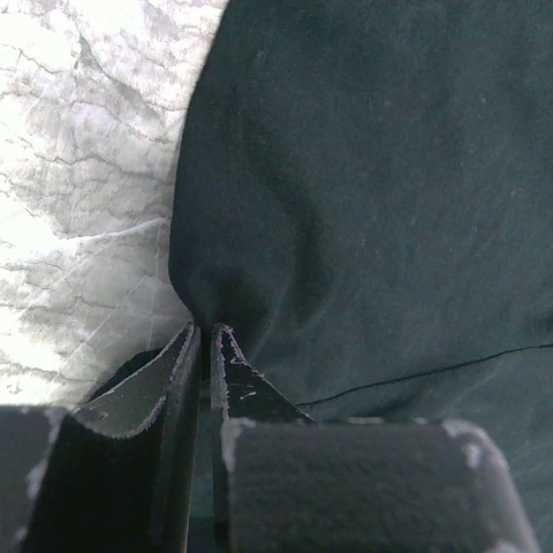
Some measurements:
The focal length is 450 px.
Query: Is the black cloth at (x=383, y=221) less than 10 cm from the gripper's fingertips?
Result: Yes.
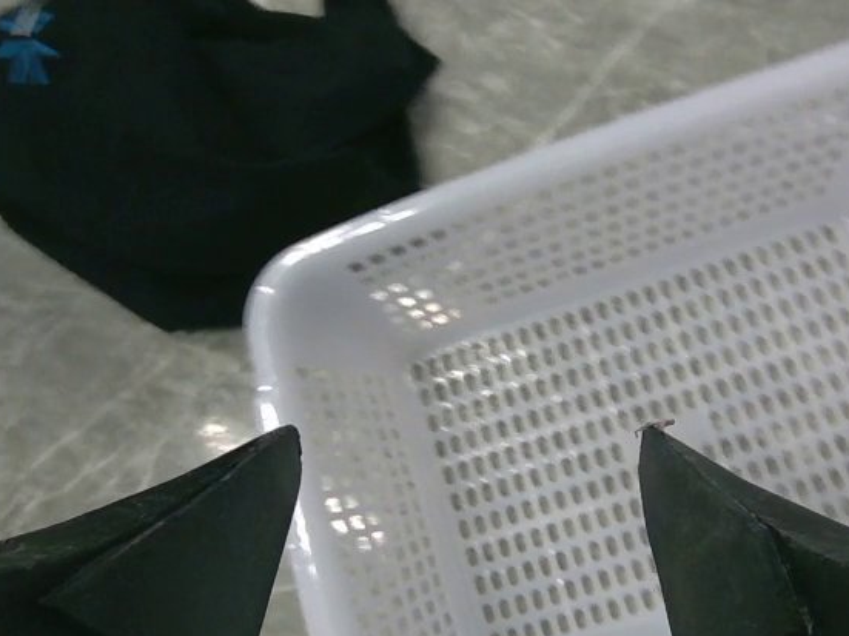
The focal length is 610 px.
Query: Is the black cloth at (x=179, y=139) less than 20 cm from the gripper's fingertips?
Result: No.
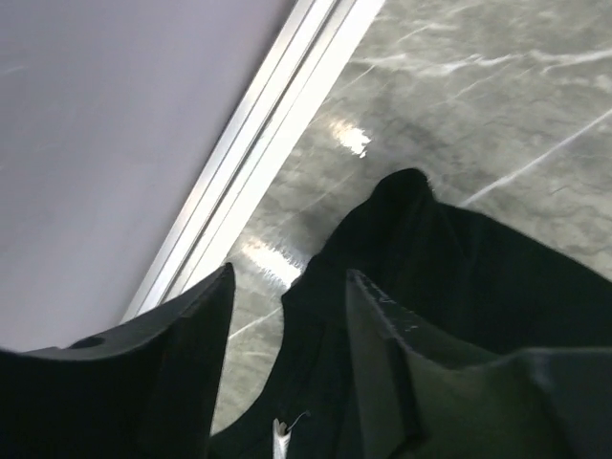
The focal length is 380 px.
Query: Is the black cloth at (x=481, y=281) less than 4 cm from the gripper's fingertips?
Result: No.
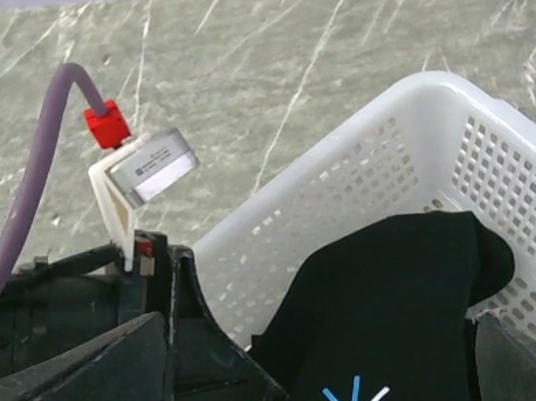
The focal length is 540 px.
Query: Is the black fabric at (x=370, y=318) less than 50 cm from the gripper's fingertips?
Result: Yes.
